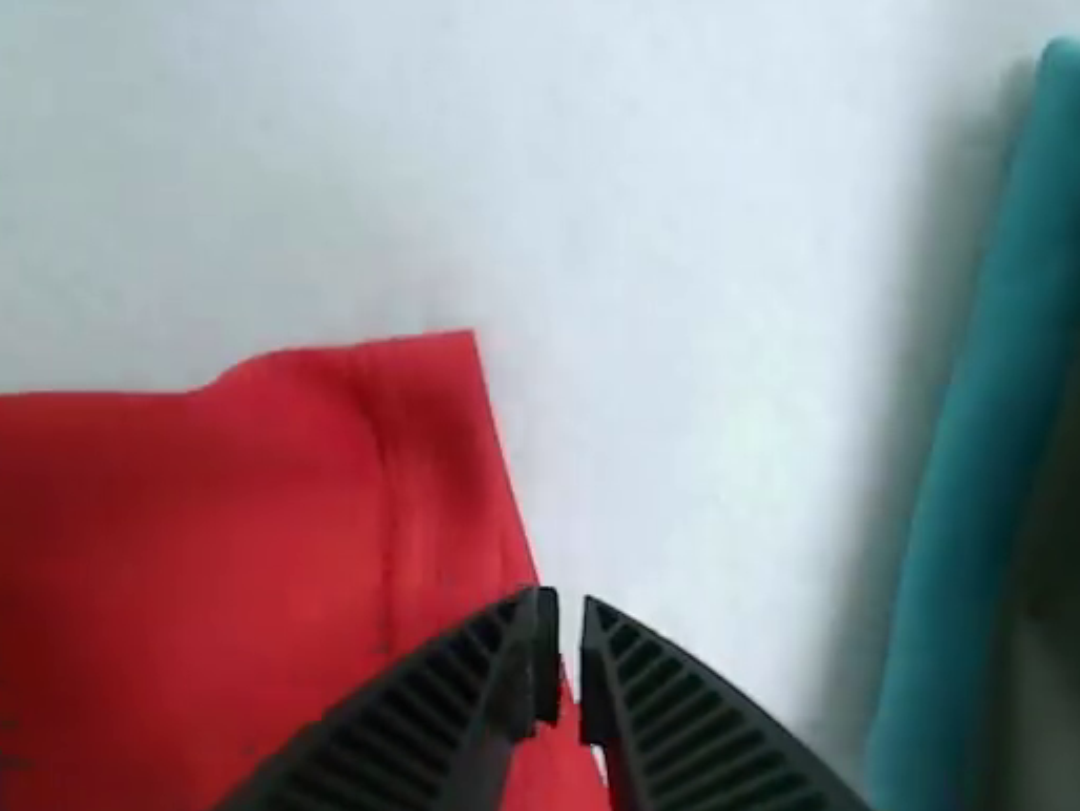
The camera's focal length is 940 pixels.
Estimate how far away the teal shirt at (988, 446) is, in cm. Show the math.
True span: about 1.7 cm
Edges: (933, 433), (1041, 459)
Span in the image = sqrt((1041 - 933)^2 + (459 - 433)^2) = 111 px
Depth = focal length * true span / span in the image = 940 * 1.7 / 111 = 14.4 cm
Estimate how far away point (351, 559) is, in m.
0.151
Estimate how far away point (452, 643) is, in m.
0.117
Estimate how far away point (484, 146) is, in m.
0.142
